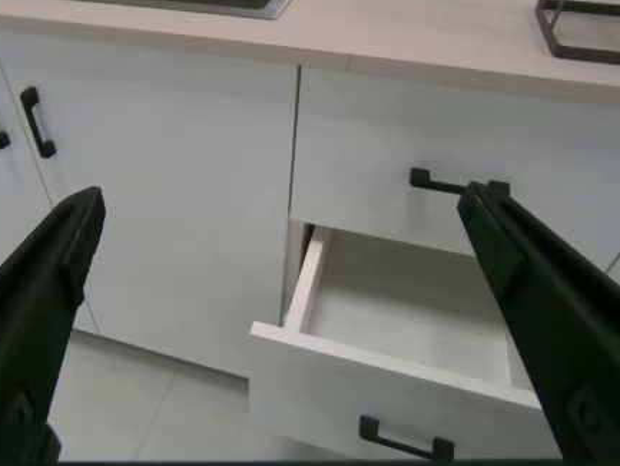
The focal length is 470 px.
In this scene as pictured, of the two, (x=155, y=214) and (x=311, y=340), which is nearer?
(x=311, y=340)

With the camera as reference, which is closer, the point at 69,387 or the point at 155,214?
the point at 155,214

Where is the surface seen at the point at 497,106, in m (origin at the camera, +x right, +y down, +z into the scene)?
(0.183, -0.124, 0.483)

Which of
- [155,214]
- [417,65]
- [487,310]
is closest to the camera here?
[417,65]

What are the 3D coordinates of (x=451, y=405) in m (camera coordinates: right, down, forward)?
(0.142, 0.175, 0.494)

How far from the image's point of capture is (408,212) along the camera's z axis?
1.918 ft

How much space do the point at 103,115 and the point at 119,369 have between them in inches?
24.34

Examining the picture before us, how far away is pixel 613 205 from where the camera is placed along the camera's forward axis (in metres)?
0.534

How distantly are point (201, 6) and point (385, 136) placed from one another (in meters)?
0.266

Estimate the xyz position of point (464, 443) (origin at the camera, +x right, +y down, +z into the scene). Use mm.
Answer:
(167, 231, 535)

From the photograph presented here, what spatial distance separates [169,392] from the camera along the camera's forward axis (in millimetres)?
951

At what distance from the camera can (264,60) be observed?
47.7 centimetres

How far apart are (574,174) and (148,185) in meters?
0.511

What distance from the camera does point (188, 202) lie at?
2.091 ft

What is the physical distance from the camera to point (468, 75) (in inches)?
17.74

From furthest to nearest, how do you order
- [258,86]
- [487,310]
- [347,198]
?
[487,310]
[347,198]
[258,86]

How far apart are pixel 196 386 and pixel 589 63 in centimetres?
85.4

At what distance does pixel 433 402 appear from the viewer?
497mm

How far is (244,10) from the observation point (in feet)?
1.729

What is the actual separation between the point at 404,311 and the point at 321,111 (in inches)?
14.84

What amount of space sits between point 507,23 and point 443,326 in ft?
1.394

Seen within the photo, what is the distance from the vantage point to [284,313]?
2.498 feet

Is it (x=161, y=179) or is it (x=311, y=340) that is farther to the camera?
(x=161, y=179)
